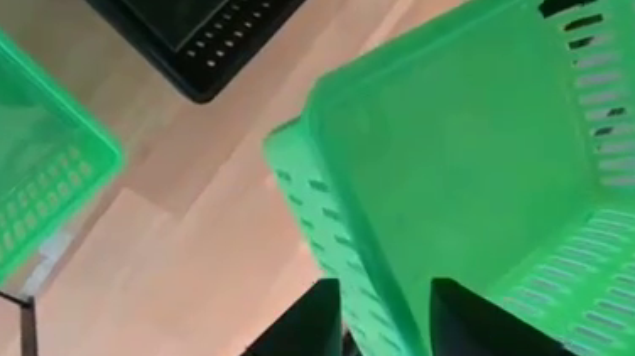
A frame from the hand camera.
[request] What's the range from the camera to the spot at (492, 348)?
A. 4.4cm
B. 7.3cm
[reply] B
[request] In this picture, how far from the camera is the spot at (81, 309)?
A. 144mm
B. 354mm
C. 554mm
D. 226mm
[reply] B
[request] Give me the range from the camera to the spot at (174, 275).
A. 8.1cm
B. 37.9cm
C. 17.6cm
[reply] B
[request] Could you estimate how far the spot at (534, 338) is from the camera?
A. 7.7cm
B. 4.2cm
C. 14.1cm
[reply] A
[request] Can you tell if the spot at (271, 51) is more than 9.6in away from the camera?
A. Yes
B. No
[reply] A
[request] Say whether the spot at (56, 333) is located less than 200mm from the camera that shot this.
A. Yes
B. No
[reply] B
